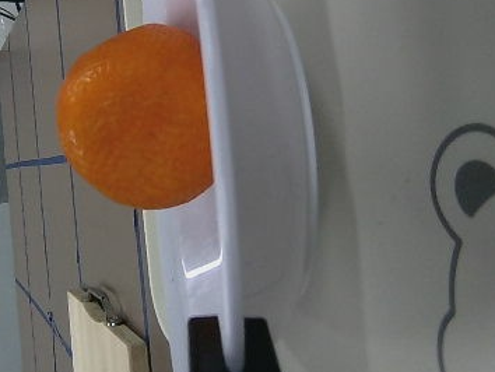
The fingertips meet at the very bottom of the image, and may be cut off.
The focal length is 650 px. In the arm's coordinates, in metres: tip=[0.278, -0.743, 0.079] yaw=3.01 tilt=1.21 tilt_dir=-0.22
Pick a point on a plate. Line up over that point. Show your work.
Plate: pixel (225, 251)
Going straight down, the gripper lands at: (456, 318)
Gap right in the picture: about 0.032 m, after correcting for the viewing angle (in raw pixels, the point is left of the landing spot)
Gap up in the picture: about 0.034 m
Picture right, in the arm's axes = (cos(yaw), sin(yaw)) = (cos(3.01), sin(3.01)) = (-0.991, 0.131)
Picture up, in the arm's axes = (-sin(yaw), cos(yaw)) = (-0.131, -0.991)
Move = gap right * picture right + gap up * picture up = 0.032 * (-0.991, 0.131) + 0.034 * (-0.131, -0.991) = (-0.036, -0.030) m
New position = tip + move = (0.278, -0.743) + (-0.036, -0.030) = (0.242, -0.773) m
Length of the move = sqrt((-0.036)^2 + (-0.030)^2) = 0.047 m
Lined up already (within 0.02 m)? 0.047 >= 0.02, so no
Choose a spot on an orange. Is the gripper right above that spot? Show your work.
Orange: pixel (132, 120)
Going straight down, the gripper lands at: (456, 318)
Gap right in the picture: about -0.007 m
Gap up in the picture: about 0.059 m
Picture right, in the arm's axes = (cos(yaw), sin(yaw)) = (cos(3.01), sin(3.01)) = (-0.991, 0.131)
Picture up, in the arm's axes = (-sin(yaw), cos(yaw)) = (-0.131, -0.991)
Move = gap right * picture right + gap up * picture up = -0.007 * (-0.991, 0.131) + 0.059 * (-0.131, -0.991) = (-0.001, -0.059) m
New position = tip + move = (0.278, -0.743) + (-0.001, -0.059) = (0.277, -0.802) m
Length of the move = sqrt((-0.001)^2 + (-0.059)^2) = 0.059 m
Lined up (within 0.02 m)? 0.059 >= 0.02, so no
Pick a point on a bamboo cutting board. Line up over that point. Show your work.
Bamboo cutting board: pixel (111, 362)
Going straight down, the gripper lands at: (456, 318)
Gap right in the picture: about -0.366 m
Gap up in the picture: about -0.144 m
Picture right, in the arm's axes = (cos(yaw), sin(yaw)) = (cos(3.01), sin(3.01)) = (-0.991, 0.131)
Picture up, in the arm's axes = (-sin(yaw), cos(yaw)) = (-0.131, -0.991)
Move = gap right * picture right + gap up * picture up = -0.366 * (-0.991, 0.131) + (-0.144) * (-0.131, -0.991) = (0.382, 0.095) m
New position = tip + move = (0.278, -0.743) + (0.382, 0.095) = (0.660, -0.648) m
Length of the move = sqrt(0.382^2 + 0.095^2) = 0.394 m
Lined up already (within 0.02 m)? 0.394 >= 0.02, so no
